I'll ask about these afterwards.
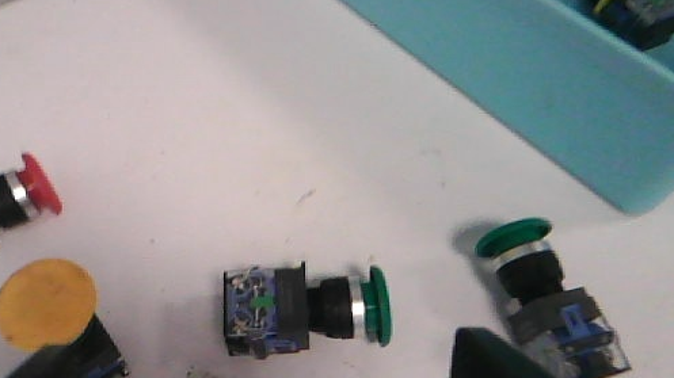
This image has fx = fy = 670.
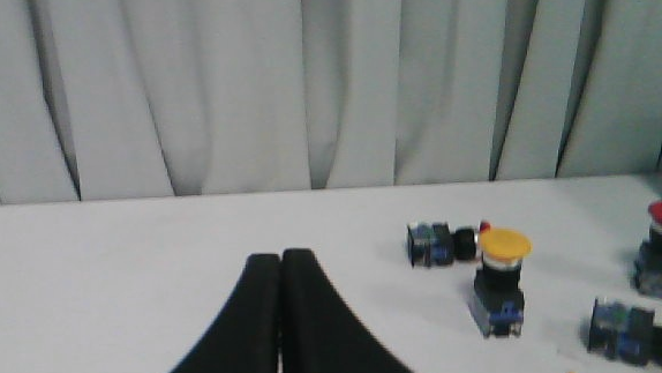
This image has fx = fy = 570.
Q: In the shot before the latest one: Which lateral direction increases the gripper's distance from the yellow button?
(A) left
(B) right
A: B
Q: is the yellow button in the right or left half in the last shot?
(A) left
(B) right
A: B
